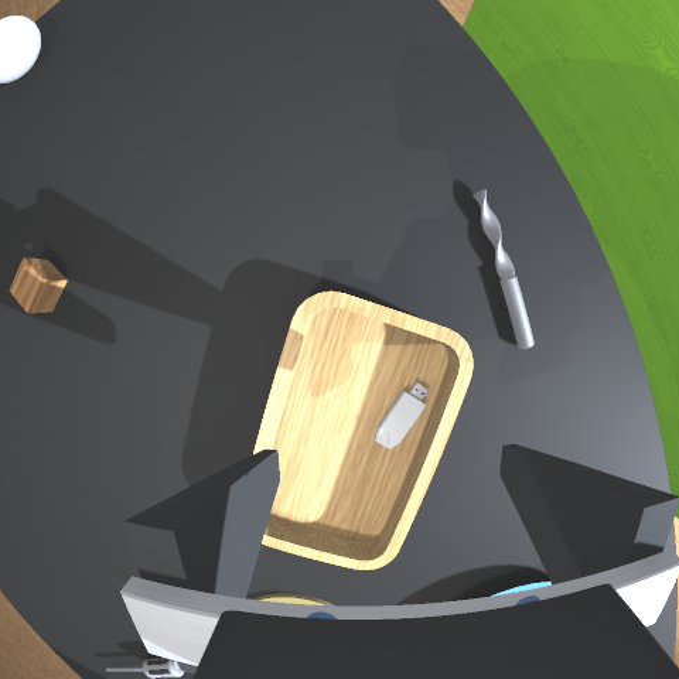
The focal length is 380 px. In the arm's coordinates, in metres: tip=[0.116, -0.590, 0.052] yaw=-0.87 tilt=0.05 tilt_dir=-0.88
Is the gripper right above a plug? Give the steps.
Plug: pixel (401, 416)
Going straight down, the gripper lands at: (378, 417)
Error right in the image ≈ 0.011 m
Error up in the image ≈ 0.002 m
Image right, in the arm's axes = (cos(yaw), sin(yaw)) = (cos(-0.87), sin(-0.87)) = (0.645, -0.764)
Image up, in the arm's axes = (-sin(yaw), cos(yaw)) = (0.764, 0.645)
Move = error right × image right + error up × image up = 0.011 × (0.645, -0.764) + 0.002 × (0.764, 0.645) = (0.009, -0.007) m
Target = tip + move = (0.116, -0.590) + (0.009, -0.007) = (0.125, -0.597) m
Distance to move = √(0.009² + (-0.007)²) = 0.011 m
Lined up (within 0.02 m)? 0.011 < 0.02, so yes
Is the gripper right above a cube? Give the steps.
Cube: pixel (37, 286)
Going straight down, the gripper lands at: (378, 417)
Error right in the image ≈ -0.194 m
Error up in the image ≈ 0.076 m
Image right, in the arm's axes = (cos(yaw), sin(yaw)) = (cos(-0.87), sin(-0.87)) = (0.645, -0.764)
Image up, in the arm's axes = (-sin(yaw), cos(yaw)) = (0.764, 0.645)
Move = error right × image right + error up × image up = -0.194 × (0.645, -0.764) + 0.076 × (0.764, 0.645) = (-0.067, 0.197) m
Target = tip + move = (0.116, -0.590) + (-0.067, 0.197) = (0.049, -0.393) m
Distance to move = √((-0.067)² + 0.197²) = 0.208 m
Lined up (within 0.02 m)? 0.208 ≥ 0.02, so no
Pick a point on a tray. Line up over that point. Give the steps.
Tray: pixel (340, 418)
Going straight down, the gripper lands at: (378, 417)
Error right in the image ≈ -0.020 m
Error up in the image ≈ 0.000 m
Image right, in the arm's axes = (cos(yaw), sin(yaw)) = (cos(-0.87), sin(-0.87)) = (0.645, -0.764)
Image up, in the arm's axes = (-sin(yaw), cos(yaw)) = (0.764, 0.645)
Move = error right × image right + error up × image up = -0.020 × (0.645, -0.764) + 0.000 × (0.764, 0.645) = (-0.013, 0.015) m
Target = tip + move = (0.116, -0.590) + (-0.013, 0.015) = (0.103, -0.575) m
Distance to move = √((-0.013)² + 0.015²) = 0.01985 m
Already lined up (within 0.02 m)? 0.01985 < 0.02, so yes
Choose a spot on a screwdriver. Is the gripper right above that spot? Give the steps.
Screwdriver: pixel (156, 668)
Going straight down, the gripper lands at: (378, 417)
Error right in the image ≈ -0.181 m
Error up in the image ≈ -0.229 m
Image right, in the arm's axes = (cos(yaw), sin(yaw)) = (cos(-0.87), sin(-0.87)) = (0.645, -0.764)
Image up, in the arm's axes = (-sin(yaw), cos(yaw)) = (0.764, 0.645)
Move = error right × image right + error up × image up = -0.181 × (0.645, -0.764) + (-0.229) × (0.764, 0.645) = (-0.292, -0.009) m
Target = tip + move = (0.116, -0.590) + (-0.292, -0.009) = (-0.176, -0.599) m
Distance to move = √((-0.292)² + (-0.009)²) = 0.292 m
Lined up (within 0.02 m)? 0.292 ≥ 0.02, so no
